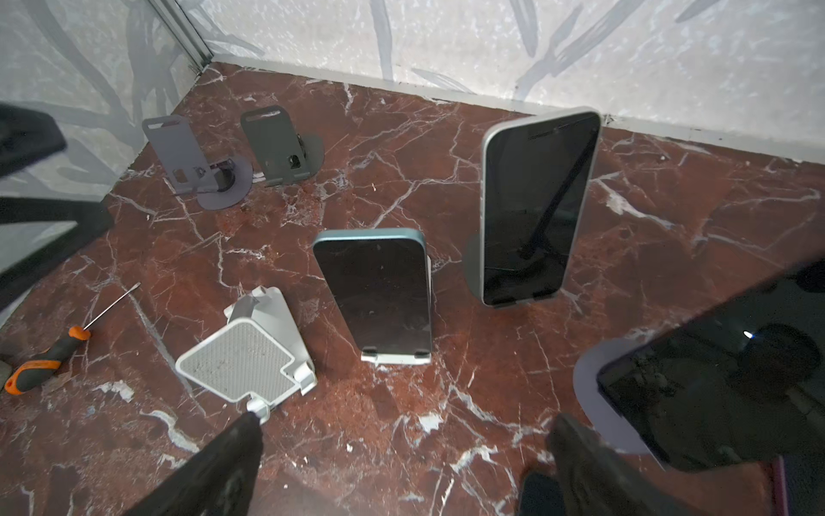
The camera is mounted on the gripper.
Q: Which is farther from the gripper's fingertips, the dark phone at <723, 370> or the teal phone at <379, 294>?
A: The dark phone
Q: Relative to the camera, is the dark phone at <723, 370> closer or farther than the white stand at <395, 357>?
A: Closer
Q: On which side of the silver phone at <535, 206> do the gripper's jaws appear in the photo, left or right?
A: Left
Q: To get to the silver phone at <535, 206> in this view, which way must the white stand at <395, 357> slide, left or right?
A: Right
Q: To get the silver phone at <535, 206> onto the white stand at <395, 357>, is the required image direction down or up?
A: Down
